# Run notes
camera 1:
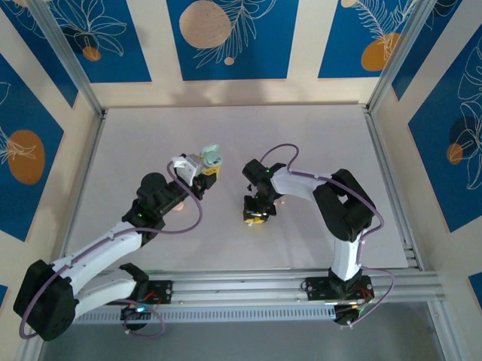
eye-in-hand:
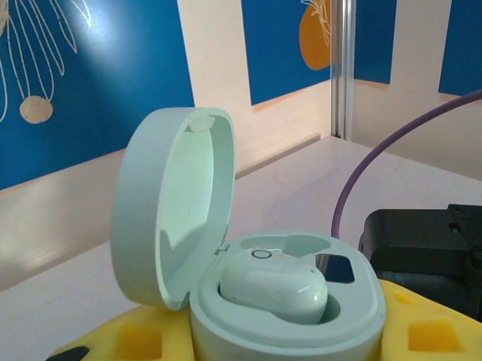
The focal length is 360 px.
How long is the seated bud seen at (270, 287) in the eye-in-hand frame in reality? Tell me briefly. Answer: Roughly 0.8 inches.
